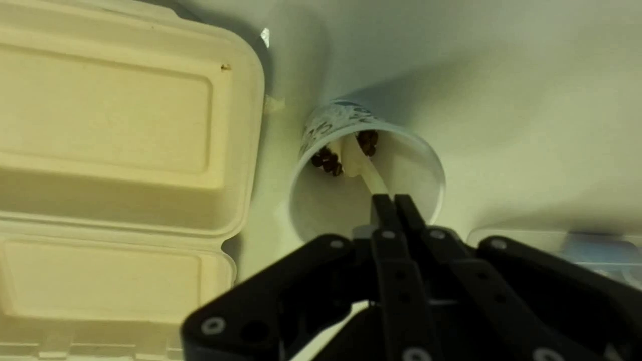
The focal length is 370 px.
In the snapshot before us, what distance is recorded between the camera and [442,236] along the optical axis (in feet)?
0.42

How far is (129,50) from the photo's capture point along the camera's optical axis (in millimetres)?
255

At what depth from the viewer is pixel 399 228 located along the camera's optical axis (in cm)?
13.5

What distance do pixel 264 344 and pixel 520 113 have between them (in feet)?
0.98

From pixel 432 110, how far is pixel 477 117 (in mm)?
39

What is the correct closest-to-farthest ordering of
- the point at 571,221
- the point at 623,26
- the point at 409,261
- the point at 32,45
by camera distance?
the point at 409,261 → the point at 32,45 → the point at 623,26 → the point at 571,221

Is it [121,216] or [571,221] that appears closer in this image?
[121,216]

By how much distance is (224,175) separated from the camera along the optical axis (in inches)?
11.84

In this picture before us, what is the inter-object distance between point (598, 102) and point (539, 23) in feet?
0.30

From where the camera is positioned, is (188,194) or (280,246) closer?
(188,194)

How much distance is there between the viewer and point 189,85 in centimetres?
27.0

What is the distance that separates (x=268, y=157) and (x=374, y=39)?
122 millimetres

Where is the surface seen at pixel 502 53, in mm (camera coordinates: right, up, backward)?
(138, 98, -282)

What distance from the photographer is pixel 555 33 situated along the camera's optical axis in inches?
11.01

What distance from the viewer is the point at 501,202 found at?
13.59 inches

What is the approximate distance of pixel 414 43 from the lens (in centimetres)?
27.3

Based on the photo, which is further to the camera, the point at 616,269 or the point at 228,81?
the point at 616,269

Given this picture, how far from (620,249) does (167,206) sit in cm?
40.7

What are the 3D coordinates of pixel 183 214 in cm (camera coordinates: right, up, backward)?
(-10.9, -2.6, -28.8)

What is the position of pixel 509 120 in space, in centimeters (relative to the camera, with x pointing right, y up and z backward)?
(15.7, 5.1, -30.8)

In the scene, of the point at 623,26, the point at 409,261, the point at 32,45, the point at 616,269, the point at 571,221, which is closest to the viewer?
the point at 409,261

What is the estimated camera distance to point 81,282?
0.34m

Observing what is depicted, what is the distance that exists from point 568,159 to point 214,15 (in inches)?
12.53
